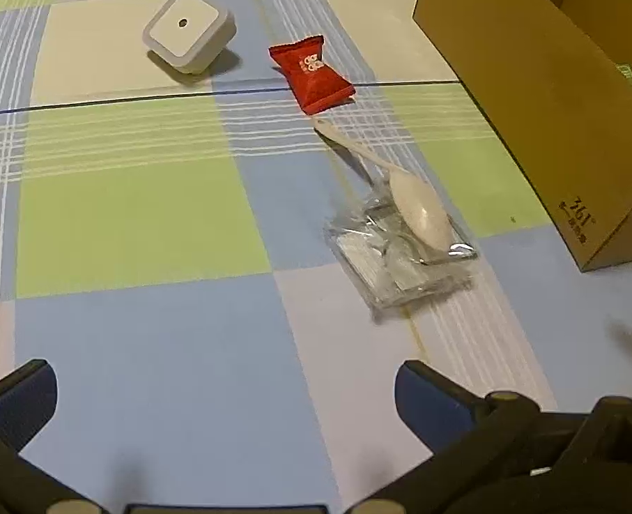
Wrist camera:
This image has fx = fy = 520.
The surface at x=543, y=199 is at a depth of 38.3 centimetres.
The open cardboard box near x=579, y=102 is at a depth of 32.4 centimetres.
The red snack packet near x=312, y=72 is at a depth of 39.3 centimetres.
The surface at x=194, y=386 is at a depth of 24.7 centimetres.
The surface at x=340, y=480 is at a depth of 23.3 centimetres.
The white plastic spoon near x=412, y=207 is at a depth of 29.5 centimetres.
